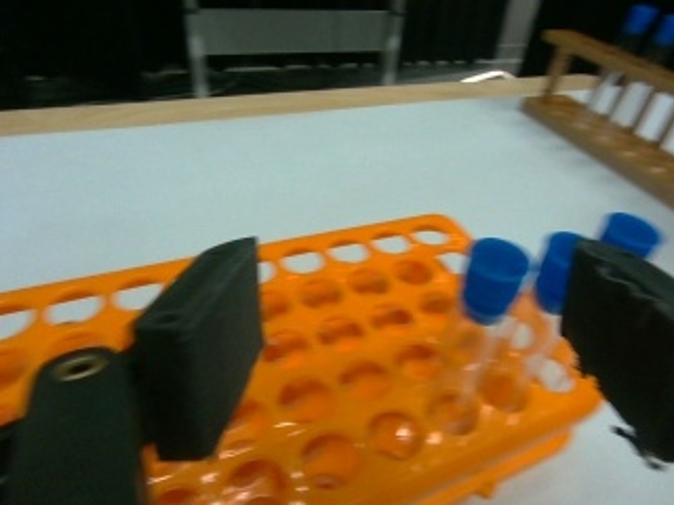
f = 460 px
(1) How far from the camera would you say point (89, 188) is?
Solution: Roughly 32.2 centimetres.
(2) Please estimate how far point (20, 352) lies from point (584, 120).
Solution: Roughly 49.6 centimetres.
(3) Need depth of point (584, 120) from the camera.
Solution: Roughly 45.4 centimetres.
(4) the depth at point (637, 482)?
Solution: Roughly 18.6 centimetres.
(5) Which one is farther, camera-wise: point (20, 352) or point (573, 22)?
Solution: Point (573, 22).
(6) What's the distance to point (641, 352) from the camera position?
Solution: Roughly 7.1 centimetres.
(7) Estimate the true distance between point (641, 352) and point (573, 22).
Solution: Roughly 162.7 centimetres.
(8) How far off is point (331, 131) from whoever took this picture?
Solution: Roughly 42.0 centimetres.
